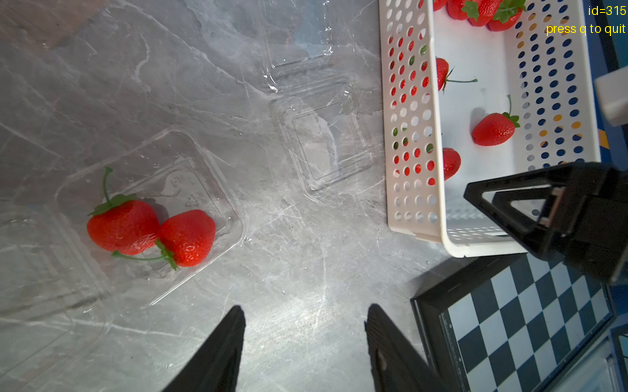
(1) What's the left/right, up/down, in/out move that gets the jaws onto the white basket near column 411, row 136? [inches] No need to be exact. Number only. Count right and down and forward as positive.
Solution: [4, -1, 6]
